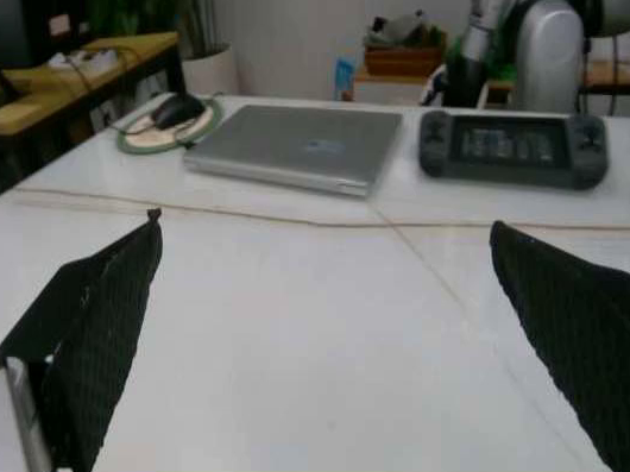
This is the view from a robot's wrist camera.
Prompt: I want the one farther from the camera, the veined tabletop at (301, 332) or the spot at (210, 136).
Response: The spot at (210, 136).

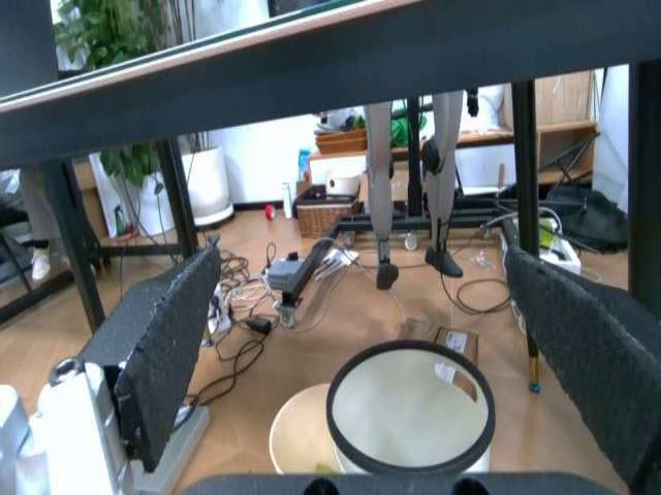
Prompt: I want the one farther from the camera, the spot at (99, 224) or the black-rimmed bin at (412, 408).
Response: The spot at (99, 224).

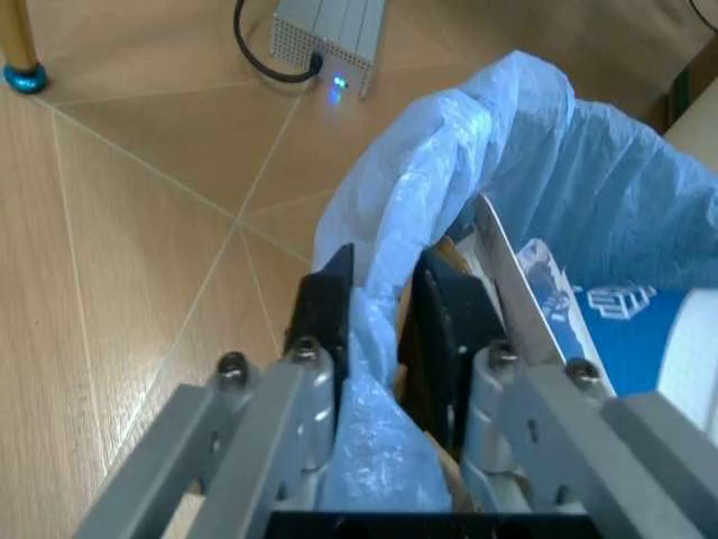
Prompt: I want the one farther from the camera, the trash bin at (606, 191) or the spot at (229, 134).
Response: The spot at (229, 134).

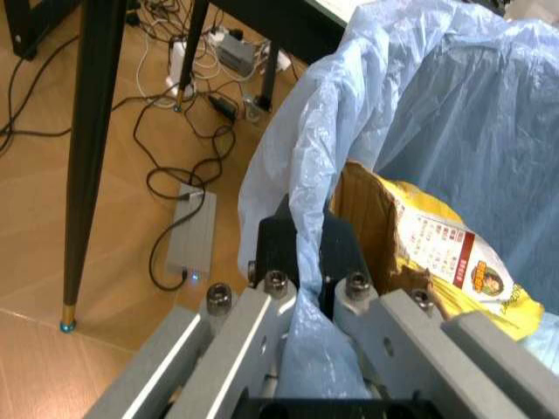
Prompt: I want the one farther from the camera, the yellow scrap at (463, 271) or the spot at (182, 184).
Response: The spot at (182, 184).

